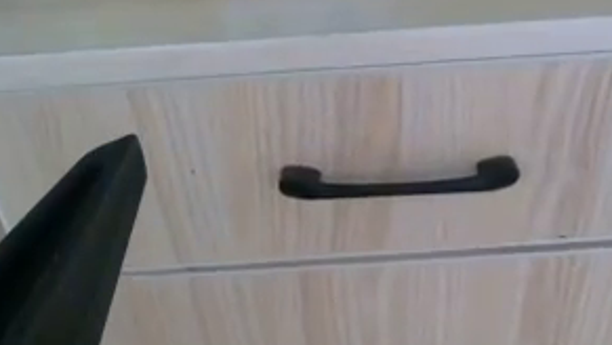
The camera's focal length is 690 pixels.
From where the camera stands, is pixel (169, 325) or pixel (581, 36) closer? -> Pixel (581, 36).
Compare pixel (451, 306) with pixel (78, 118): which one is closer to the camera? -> Pixel (78, 118).
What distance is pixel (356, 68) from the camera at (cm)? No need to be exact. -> 34 centimeters.
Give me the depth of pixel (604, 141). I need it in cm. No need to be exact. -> 38 centimeters.
